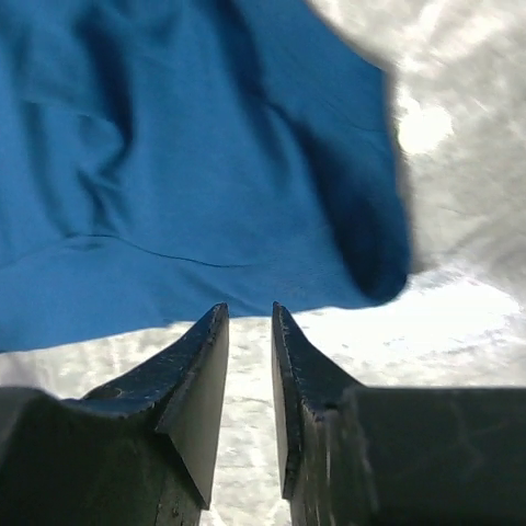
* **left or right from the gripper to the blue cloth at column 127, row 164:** left
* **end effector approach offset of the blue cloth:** 6 inches
